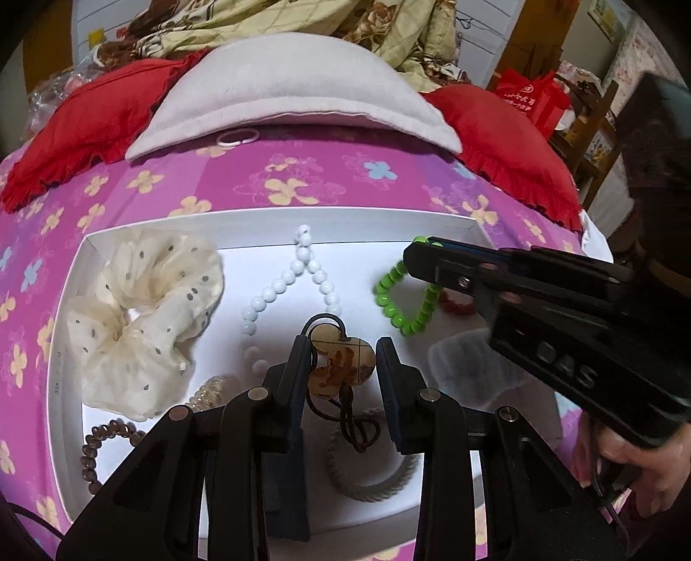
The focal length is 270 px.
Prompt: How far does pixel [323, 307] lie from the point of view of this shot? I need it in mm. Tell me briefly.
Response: Roughly 177 millimeters from the viewpoint.

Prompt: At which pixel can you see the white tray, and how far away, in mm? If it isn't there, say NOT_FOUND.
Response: [276, 224], 181 millimeters

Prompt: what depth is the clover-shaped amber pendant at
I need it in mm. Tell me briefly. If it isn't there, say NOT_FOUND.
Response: It's roughly 122 millimeters from the lens.

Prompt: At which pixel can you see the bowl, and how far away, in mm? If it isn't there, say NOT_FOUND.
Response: NOT_FOUND

